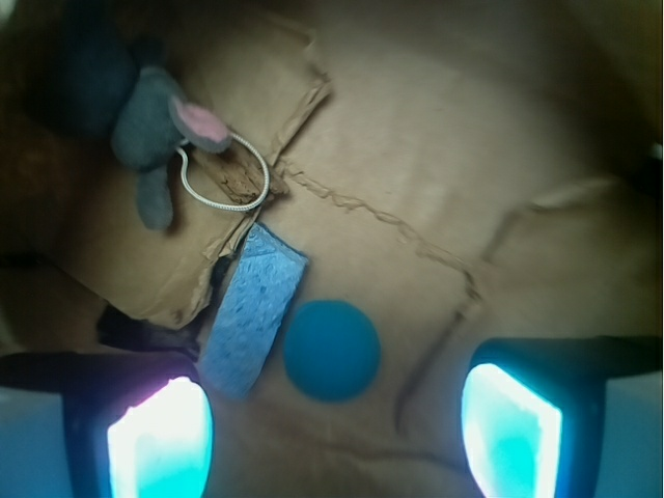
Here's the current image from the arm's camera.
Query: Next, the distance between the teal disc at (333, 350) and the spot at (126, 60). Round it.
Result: 6 inches
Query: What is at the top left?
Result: A grey plush toy with pink inside its ear
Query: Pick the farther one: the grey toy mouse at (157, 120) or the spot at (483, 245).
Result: the spot at (483, 245)
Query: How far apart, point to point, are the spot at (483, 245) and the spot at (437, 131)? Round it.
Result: 2 inches
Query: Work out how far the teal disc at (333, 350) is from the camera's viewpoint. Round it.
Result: 6 inches
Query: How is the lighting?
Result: Dim, with dark corners
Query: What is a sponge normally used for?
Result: It is used for wiping and cleaning surfaces.
